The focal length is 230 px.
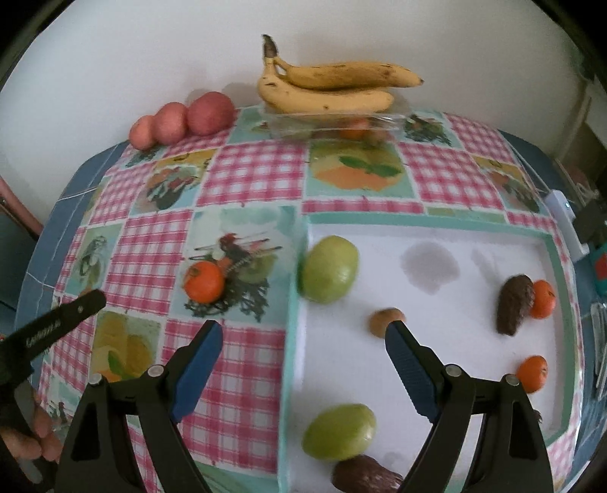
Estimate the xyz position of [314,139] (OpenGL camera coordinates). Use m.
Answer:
(0.016, 0.161, -0.280)

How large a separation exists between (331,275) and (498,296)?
0.554ft

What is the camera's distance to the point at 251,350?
0.564 feet

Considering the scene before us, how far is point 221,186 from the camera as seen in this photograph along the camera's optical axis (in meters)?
0.250

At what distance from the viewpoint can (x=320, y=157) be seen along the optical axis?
0.257 meters

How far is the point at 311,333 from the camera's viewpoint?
0.562 feet

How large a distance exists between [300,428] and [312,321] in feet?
0.280

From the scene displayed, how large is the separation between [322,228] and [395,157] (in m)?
0.148

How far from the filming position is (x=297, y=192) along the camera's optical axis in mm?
231

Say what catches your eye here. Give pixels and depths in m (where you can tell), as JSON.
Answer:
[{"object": "white tray", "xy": [461, 335], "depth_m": 0.154}, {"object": "matching brown round fruit", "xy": [382, 321]}]

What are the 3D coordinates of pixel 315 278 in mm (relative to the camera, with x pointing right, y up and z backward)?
(9, -12, -157)

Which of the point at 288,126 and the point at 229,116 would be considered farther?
the point at 229,116

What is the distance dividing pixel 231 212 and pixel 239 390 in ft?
0.558

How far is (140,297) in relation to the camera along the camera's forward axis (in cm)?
20.2

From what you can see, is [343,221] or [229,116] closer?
[343,221]

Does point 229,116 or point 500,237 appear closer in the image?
point 500,237

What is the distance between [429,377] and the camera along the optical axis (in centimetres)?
6.5

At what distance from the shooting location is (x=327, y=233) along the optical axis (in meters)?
0.202
